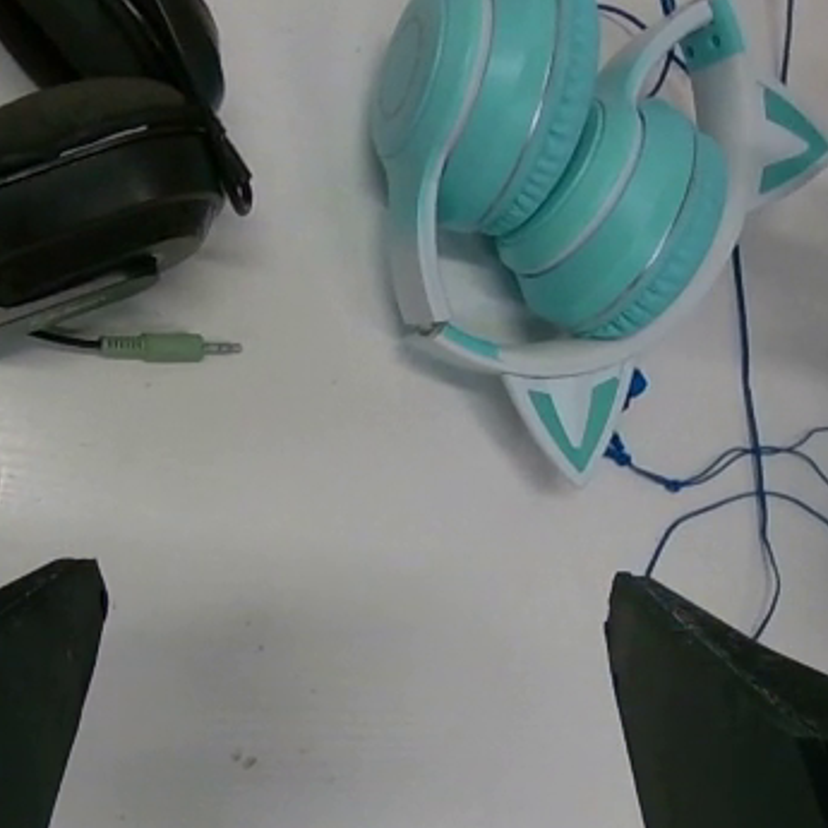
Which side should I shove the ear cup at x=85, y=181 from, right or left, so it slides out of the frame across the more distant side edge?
left
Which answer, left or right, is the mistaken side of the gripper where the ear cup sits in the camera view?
right
